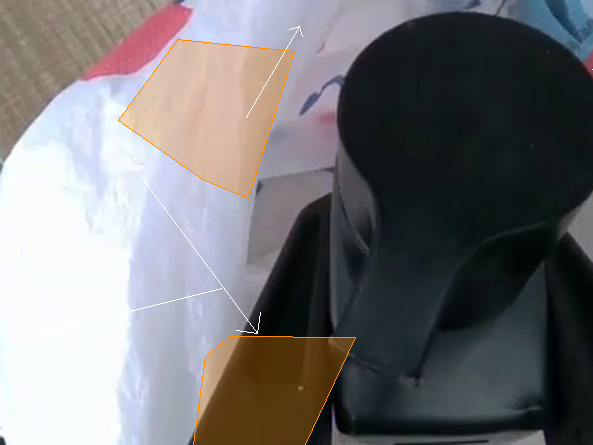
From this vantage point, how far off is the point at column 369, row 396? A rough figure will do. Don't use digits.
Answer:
eight centimetres
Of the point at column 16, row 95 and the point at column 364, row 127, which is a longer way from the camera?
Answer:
the point at column 16, row 95
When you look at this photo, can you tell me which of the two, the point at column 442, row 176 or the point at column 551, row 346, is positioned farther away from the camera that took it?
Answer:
the point at column 551, row 346
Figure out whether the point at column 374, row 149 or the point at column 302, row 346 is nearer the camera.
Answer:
the point at column 374, row 149
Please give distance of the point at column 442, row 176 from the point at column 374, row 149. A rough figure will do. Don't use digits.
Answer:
one centimetre
